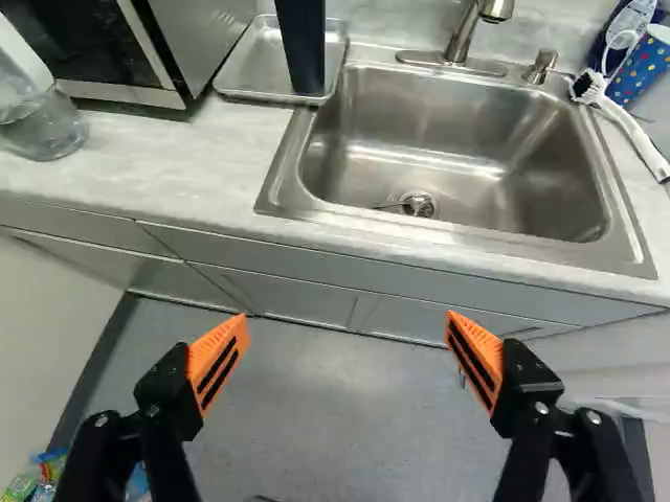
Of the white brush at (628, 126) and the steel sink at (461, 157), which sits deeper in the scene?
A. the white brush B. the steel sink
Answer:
B
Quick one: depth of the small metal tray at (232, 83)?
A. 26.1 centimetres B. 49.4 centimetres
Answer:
B
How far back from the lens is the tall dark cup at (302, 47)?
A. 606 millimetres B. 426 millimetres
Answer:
B
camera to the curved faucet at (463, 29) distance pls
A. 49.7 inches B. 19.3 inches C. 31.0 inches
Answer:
B
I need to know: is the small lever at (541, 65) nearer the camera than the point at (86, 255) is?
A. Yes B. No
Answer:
A
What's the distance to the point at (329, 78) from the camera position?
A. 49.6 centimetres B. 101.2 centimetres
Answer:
A
